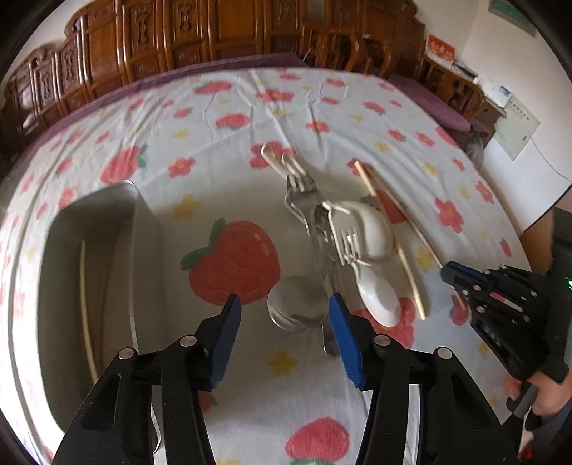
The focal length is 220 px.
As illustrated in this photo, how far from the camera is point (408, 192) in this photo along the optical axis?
0.24m

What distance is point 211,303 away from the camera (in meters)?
0.16

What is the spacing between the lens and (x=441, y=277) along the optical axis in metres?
0.18

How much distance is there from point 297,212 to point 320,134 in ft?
0.49

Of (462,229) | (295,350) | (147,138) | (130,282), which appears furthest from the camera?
(147,138)

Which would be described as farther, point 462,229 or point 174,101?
point 174,101

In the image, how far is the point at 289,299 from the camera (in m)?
0.15

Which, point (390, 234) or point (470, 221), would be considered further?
point (470, 221)

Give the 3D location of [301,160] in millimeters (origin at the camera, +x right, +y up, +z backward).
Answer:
(19, 97, -244)

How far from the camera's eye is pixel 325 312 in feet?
0.48

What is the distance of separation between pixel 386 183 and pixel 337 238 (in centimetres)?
13.0

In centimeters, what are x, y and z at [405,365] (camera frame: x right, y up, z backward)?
(4.2, -4.3, -6.0)

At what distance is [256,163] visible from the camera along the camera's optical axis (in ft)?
0.78

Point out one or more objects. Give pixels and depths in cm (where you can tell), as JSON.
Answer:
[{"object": "metal tray", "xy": [53, 250]}, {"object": "metal spoon", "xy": [293, 304], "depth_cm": 14.7}]

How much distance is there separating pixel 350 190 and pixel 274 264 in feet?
0.39

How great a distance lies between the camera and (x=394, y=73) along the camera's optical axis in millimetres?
873

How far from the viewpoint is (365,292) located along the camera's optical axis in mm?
162

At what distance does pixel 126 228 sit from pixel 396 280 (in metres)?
0.27
